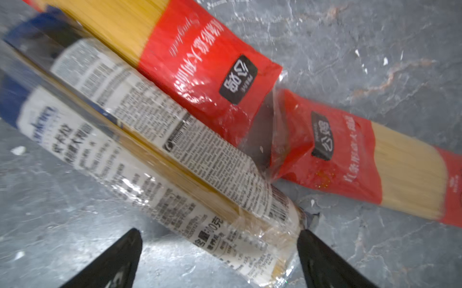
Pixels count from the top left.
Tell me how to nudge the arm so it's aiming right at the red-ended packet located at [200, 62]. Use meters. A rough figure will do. 0.01 meters left / 0.08 meters up
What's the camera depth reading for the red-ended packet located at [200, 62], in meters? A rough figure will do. 0.13 meters
